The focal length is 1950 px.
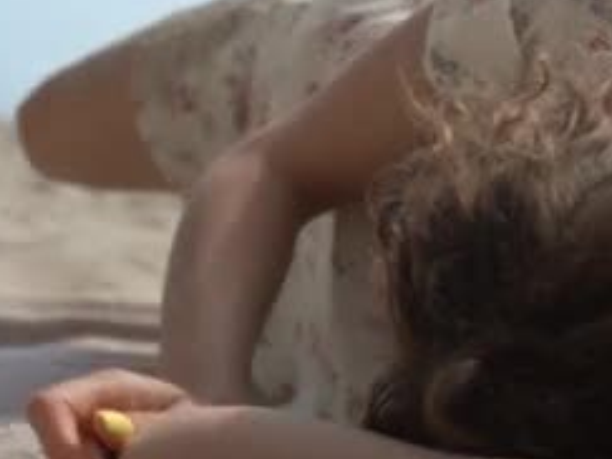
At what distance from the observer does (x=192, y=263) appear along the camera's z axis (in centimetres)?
170

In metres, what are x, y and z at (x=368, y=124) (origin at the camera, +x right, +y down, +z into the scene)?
(0.05, -0.09, 1.68)

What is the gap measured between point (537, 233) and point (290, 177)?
2.26ft

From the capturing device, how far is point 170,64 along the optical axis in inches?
91.6

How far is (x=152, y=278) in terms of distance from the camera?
3.24m

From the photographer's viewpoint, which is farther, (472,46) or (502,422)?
(472,46)

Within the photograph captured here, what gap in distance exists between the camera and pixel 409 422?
1126mm

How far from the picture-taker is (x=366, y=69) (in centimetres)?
168

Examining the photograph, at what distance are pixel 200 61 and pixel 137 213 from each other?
7.03 ft

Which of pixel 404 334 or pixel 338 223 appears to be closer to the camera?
pixel 404 334

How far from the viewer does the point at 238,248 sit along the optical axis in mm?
1697

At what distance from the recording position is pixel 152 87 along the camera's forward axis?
2345mm

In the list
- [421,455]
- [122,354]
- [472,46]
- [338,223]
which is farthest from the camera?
[122,354]

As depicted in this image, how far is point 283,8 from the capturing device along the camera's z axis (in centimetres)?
222

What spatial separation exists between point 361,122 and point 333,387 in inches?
9.9

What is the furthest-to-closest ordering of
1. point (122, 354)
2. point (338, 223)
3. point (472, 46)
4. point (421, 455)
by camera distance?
point (122, 354) → point (338, 223) → point (472, 46) → point (421, 455)

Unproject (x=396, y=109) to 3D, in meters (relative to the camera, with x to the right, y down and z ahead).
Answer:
(0.08, -0.10, 1.66)

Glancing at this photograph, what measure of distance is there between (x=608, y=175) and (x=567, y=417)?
134mm

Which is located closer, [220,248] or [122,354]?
[220,248]

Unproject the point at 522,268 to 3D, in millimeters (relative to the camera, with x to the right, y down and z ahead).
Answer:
(117, 21, 1072)

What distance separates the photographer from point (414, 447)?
1066 millimetres

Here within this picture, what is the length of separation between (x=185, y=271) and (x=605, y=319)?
702mm

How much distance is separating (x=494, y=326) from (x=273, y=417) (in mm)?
138
